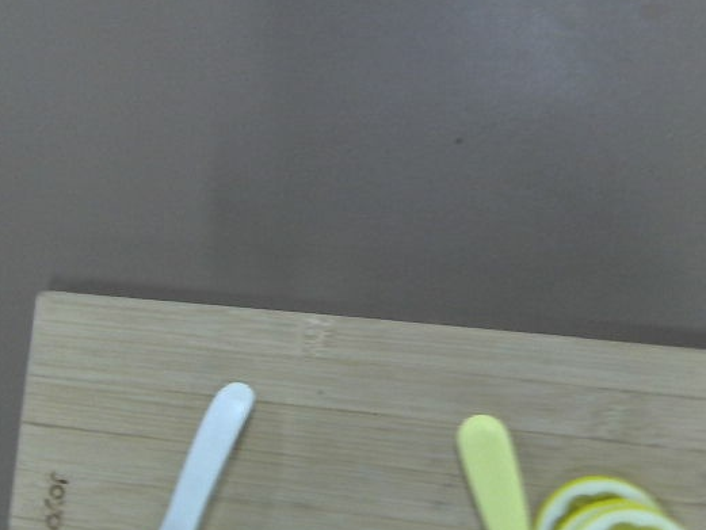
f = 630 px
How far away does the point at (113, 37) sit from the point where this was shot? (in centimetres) Its depth is about 34.2 centimetres.
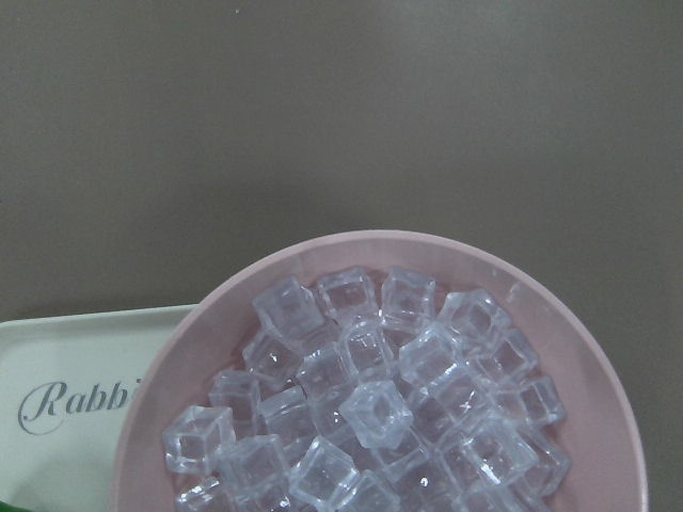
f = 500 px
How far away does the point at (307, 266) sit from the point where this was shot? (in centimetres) Its depth is about 21.2 centimetres.
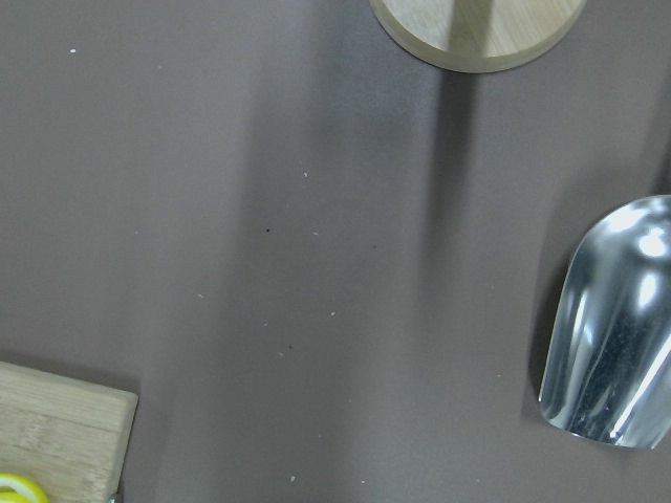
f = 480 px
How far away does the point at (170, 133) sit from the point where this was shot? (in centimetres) Its depth is about 32.6 centimetres.
